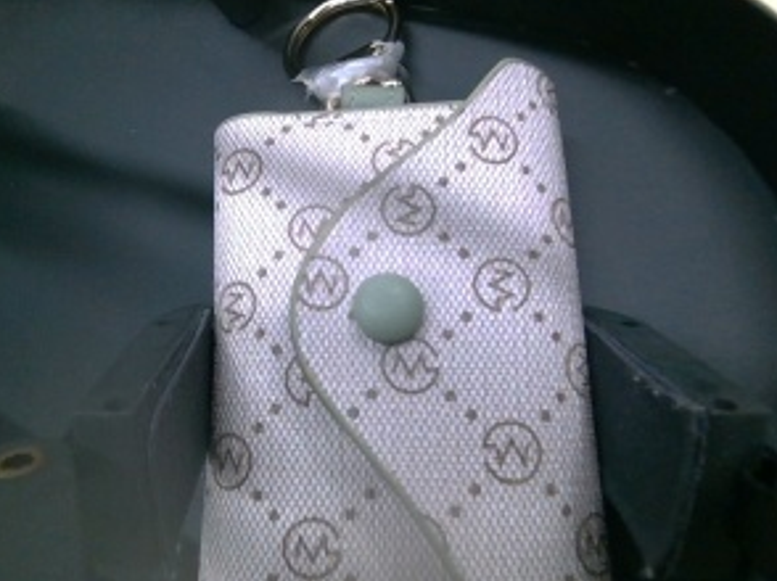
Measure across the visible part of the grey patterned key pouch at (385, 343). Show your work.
Real span: about 5.5 cm
Opposite edges: (218, 343), (582, 343)
Apparent span = 582 - 218 = 364 px
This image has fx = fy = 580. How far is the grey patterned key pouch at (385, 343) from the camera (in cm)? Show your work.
Distance = focal length * real span / apparent span = 580 * 5.5 / 364 = 8.8 cm
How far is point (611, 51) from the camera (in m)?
0.111
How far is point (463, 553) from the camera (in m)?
0.078
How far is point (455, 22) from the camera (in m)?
0.123
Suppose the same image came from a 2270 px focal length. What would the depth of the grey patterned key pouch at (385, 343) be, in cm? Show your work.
Distance = focal length * real span / apparent span = 2270 * 5.5 / 364 = 34.3 cm
